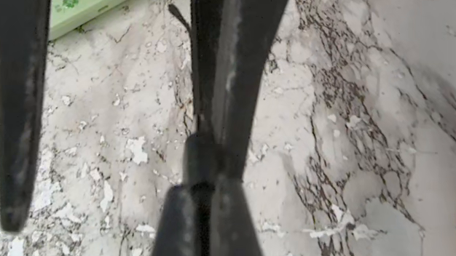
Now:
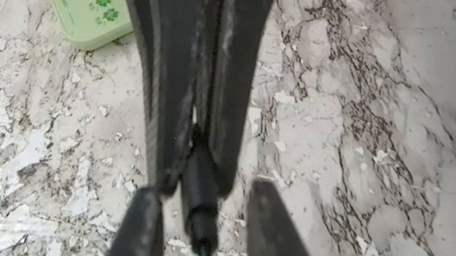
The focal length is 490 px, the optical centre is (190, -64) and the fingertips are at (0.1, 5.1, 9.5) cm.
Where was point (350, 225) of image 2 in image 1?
[324, 193]
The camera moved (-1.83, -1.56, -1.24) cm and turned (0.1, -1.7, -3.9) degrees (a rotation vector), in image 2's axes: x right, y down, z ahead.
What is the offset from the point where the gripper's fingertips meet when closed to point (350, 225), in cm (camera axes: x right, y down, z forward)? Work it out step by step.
Same point in image 1: (324, 193)
Lens distortion: small
With the camera's turn undone = (324, 193) rotated by (-0.1, 1.7, 3.9) degrees = (322, 205)
Parallax in x = 322 − 350 = -28 px
Pixels from centre = 322 − 190 = 132 px
Depth = (focal length × move right − pixels from centre × move ahead) / parallax = (490 × (-1.83) − 132 × (-1.24)) / (-28) = (-896.7 − (-163.68)) / (-28) = -733.02 / (-28) = 26.2 cm
Right of the camera ≈ 8.6 cm
Down from the camera ≈ 14.4 cm
Offset = (right, down, depth) − fingertips = (8.6, 14.4, 26.2) − (0.1, 5.1, 9.5) = (8.5, 9.3, 16.7) cm
Between the fingers? no
